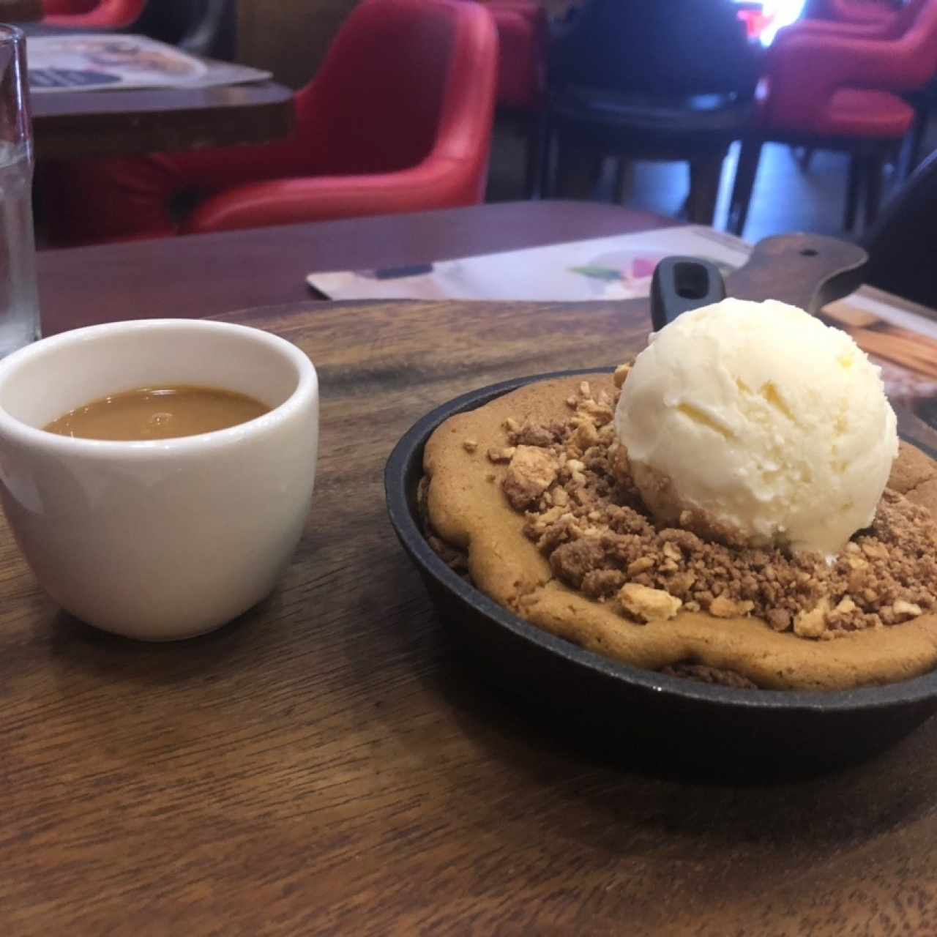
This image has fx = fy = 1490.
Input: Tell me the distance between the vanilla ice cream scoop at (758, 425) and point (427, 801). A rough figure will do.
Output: around 99 millimeters
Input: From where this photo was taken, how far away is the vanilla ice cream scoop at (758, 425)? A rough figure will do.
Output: around 301 millimeters
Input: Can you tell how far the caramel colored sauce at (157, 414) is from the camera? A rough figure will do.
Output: around 323 millimeters
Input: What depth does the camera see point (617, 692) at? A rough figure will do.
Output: around 276 millimeters
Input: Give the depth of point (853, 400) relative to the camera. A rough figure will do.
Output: around 306 millimeters
